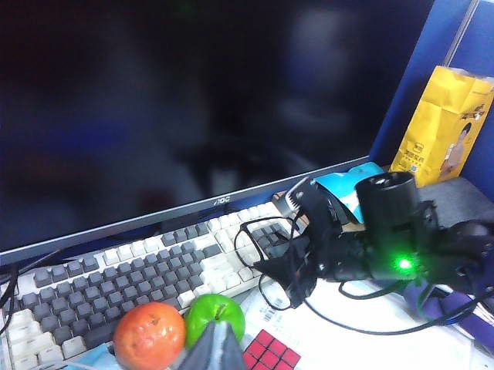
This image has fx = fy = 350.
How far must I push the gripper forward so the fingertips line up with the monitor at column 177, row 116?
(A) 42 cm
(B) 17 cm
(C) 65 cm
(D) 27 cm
(D) 27 cm
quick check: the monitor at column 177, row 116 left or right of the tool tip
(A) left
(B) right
(A) left
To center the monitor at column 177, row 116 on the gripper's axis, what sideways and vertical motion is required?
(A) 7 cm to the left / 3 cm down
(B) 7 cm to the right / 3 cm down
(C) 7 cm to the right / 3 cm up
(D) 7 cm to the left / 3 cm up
(A) 7 cm to the left / 3 cm down
